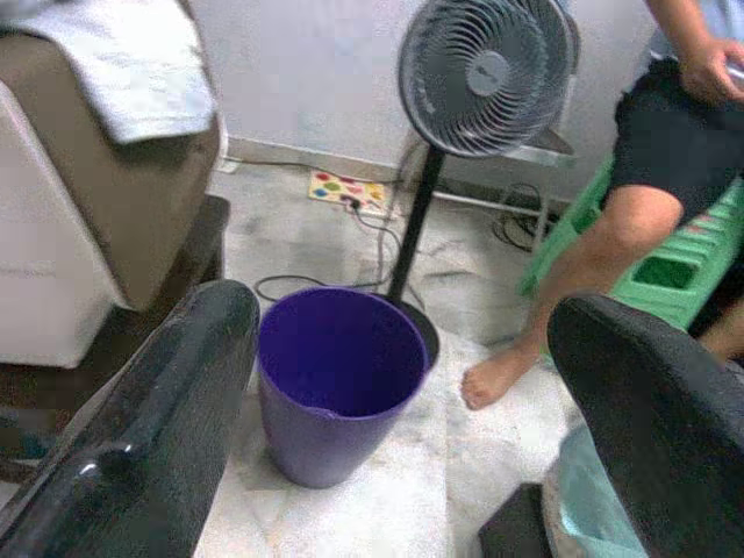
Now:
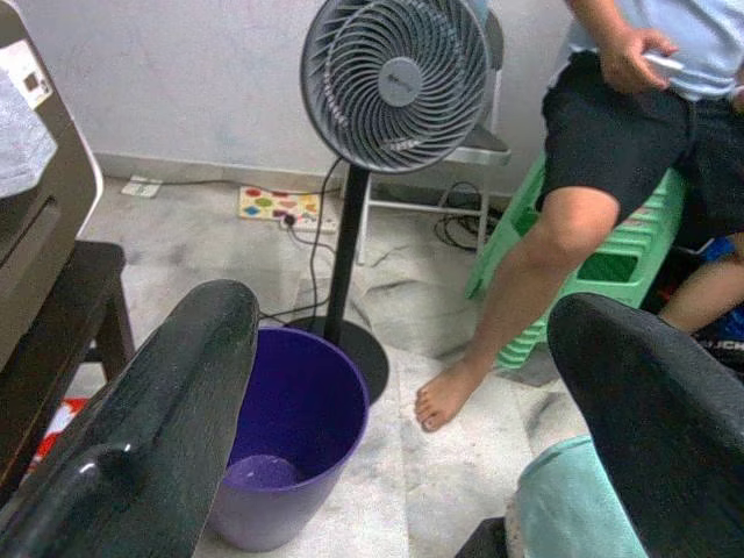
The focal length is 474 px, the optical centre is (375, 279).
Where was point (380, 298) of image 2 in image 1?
[435, 284]
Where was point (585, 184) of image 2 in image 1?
[650, 183]
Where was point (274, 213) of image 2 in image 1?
[341, 197]
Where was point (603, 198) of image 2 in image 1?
[668, 199]
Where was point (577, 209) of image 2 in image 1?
[640, 207]
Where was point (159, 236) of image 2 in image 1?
[238, 207]
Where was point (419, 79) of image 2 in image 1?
[504, 72]
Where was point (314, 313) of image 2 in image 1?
[374, 290]
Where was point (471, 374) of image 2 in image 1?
[518, 362]
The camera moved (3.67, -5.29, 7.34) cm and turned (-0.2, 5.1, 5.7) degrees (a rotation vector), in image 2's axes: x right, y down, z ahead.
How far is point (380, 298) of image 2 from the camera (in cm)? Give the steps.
In image 1: (435, 284)
Lens distortion: small
Corrected for the turn = (435, 284) rotated by (0.2, -5.1, -5.7) degrees = (393, 278)
Shift in y = 278 − 298 = -20 px
Pixels from centre = 278 − 279 = -1 px
Depth = (focal length × move down − pixels from centre × move ahead) / shift = (474 × (-5.29) − (-1) × 7.34) / (-20) = (-2507.46 − (-7.34)) / (-20) = -2500.12 / (-20) = 125.0 cm
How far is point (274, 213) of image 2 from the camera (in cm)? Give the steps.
In image 1: (341, 197)
Lens distortion: small
Corrected for the turn = (341, 197) rotated by (0.2, -5.1, -5.7) degrees = (290, 200)
Shift in x = 290 − 274 = 16 px
Pixels from centre = 290 − 375 = -85 px
Depth = (focal length × move right − pixels from centre × move ahead) / shift = (474 × 3.67 − (-85) × 7.34) / 16 = (1739.58 − (-623.9)) / 16 = 2363.48 / 16 = 147.7 cm
